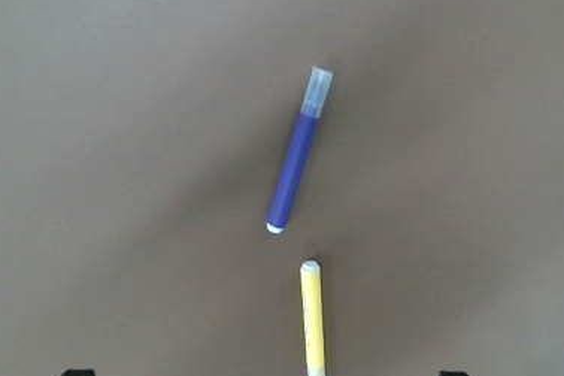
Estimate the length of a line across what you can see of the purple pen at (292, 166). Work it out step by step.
Physical span: about 13.1 cm
Opposite edges: (273, 231), (323, 68)
Span in the image = sqrt((323 - 273)^2 + (231 - 68)^2) = 170 px
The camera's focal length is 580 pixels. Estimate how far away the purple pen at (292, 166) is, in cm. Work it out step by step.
Depth = focal length * physical span / span in the image = 580 * 13.1 / 170 = 44.7 cm
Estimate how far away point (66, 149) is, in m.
0.422
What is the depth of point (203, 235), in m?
0.458
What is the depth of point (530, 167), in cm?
48.4
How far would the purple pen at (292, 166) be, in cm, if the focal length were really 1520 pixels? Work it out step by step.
Depth = focal length * physical span / span in the image = 1520 * 13.1 / 170 = 117.1 cm
